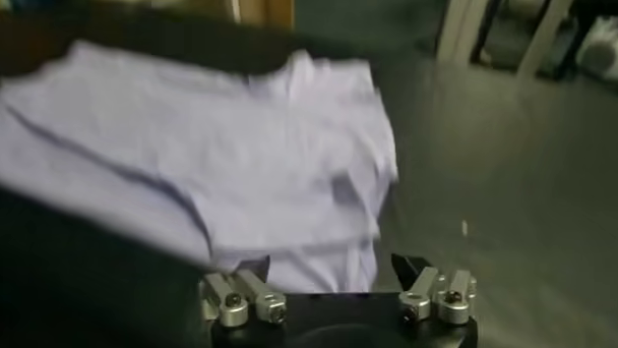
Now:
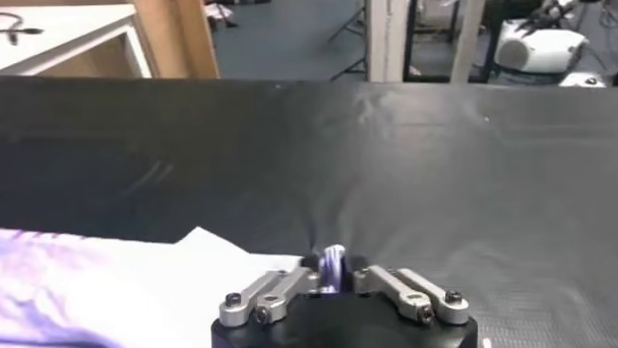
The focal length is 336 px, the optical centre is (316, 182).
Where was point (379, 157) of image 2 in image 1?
[429, 98]
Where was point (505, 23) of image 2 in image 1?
[600, 19]
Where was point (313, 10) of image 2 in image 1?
out of view
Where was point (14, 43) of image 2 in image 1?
out of view
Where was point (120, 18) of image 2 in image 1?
out of view
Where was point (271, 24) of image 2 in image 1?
out of view
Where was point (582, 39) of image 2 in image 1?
out of view
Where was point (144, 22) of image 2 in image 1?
out of view
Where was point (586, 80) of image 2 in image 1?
out of view
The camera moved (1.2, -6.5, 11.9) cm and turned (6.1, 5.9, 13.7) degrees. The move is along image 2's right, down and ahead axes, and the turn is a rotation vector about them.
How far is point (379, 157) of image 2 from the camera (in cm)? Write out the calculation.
Match in image 1: (429, 98)
Lens distortion: small
With the camera's turn undone = (429, 98) rotated by (-6.1, -5.9, -13.7) degrees = (372, 117)
Shift in y = 117 - 157 = -40 px
Pixels from centre = 117 - 182 = -65 px
Depth = (focal length * move down - pixels from centre * move ahead) / shift = (336 * (-6.5) - (-65) * 11.9) / (-40) = (-2184 - (-773.5)) / (-40) = -1410.5 / (-40) = 35.3 cm
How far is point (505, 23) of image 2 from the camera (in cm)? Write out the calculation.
Match in image 1: (600, 19)
Lens distortion: small
With the camera's turn undone = (600, 19) rotated by (-6.1, -5.9, -13.7) degrees = (497, 20)
Shift in x = 497 - 505 = -8 px, too small to triangulate
Estimated depth: about 224.3 cm
